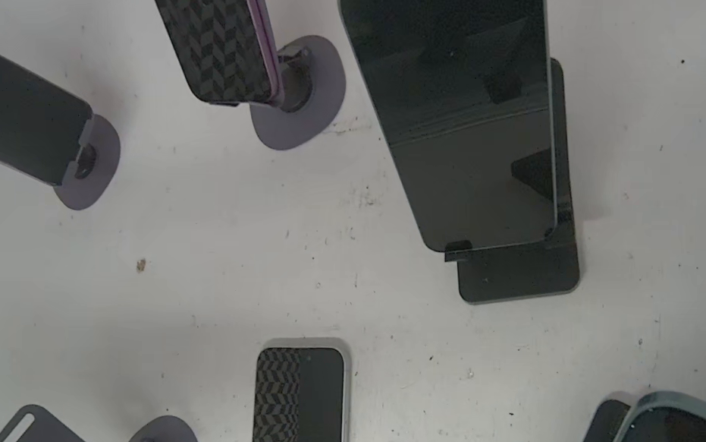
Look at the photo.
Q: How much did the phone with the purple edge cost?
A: Can't tell from the photo.
Q: If I'm looking through this camera, how far away is pixel column 462, row 423, in mm? Digits only.
A: 293
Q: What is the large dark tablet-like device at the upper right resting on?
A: A black stand.
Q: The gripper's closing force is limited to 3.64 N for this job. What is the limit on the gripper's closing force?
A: 3.64 N
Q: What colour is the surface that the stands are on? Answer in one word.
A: White
